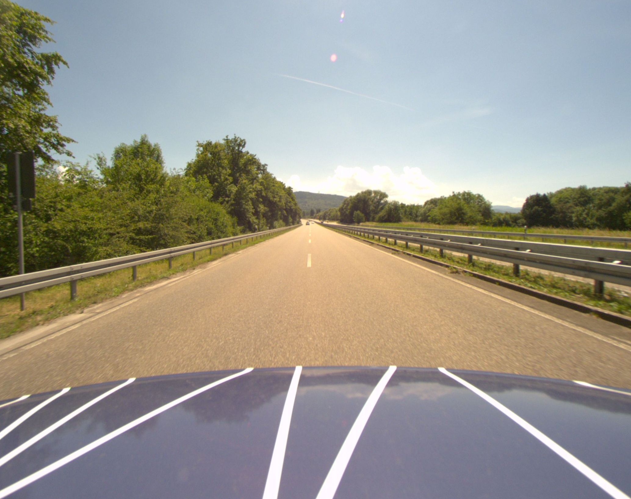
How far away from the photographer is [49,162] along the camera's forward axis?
24.6 feet

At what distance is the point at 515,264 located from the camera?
683 cm

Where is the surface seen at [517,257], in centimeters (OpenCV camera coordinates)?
(463, 15, 676)

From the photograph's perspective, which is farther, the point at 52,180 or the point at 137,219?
the point at 137,219

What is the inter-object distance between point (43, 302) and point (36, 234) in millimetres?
2068

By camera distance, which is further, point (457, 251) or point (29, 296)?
point (457, 251)

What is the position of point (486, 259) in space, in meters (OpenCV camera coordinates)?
(4.62, 0.23, 7.92)

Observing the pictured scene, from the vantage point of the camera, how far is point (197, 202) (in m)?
19.7

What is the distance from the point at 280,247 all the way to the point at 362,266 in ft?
30.9

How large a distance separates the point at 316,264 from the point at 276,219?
4728cm

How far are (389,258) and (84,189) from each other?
1162 cm

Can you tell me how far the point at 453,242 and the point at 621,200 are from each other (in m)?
78.2

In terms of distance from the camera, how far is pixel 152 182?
45.6 ft

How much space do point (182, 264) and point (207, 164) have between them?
76.5ft

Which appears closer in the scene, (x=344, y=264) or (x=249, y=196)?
(x=344, y=264)

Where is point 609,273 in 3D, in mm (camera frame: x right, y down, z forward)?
(4623, 355, 4739)

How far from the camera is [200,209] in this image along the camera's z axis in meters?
18.8

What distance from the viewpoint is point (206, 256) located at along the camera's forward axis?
13.6 meters

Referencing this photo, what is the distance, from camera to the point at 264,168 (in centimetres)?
4212

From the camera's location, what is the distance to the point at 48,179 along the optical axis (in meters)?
7.17

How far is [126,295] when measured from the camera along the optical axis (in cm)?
649

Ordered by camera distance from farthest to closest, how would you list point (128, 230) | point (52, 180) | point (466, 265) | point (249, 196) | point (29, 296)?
point (249, 196)
point (128, 230)
point (466, 265)
point (52, 180)
point (29, 296)

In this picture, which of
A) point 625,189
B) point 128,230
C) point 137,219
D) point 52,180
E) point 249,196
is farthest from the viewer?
point 625,189
